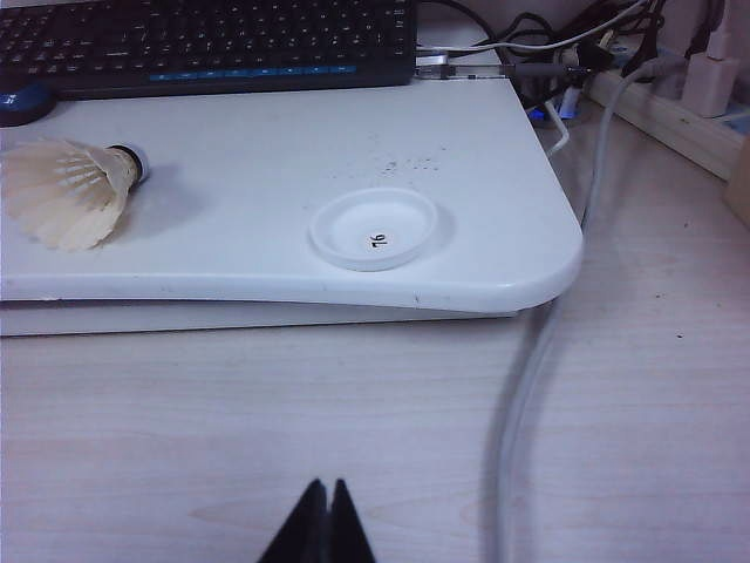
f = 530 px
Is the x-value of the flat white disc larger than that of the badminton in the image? Yes.
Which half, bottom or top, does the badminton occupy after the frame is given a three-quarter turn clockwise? Bottom.
